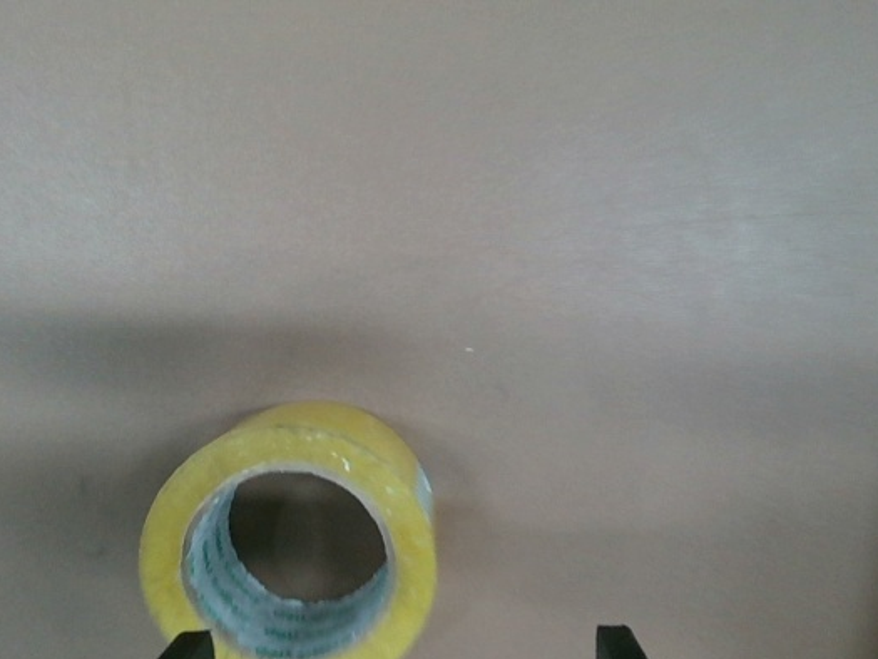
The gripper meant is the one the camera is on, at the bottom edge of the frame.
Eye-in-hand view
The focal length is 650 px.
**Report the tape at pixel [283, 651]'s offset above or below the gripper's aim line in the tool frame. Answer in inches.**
1.9 in down

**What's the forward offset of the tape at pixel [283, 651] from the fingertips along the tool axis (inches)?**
3.3 in

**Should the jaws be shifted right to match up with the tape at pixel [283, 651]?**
nope

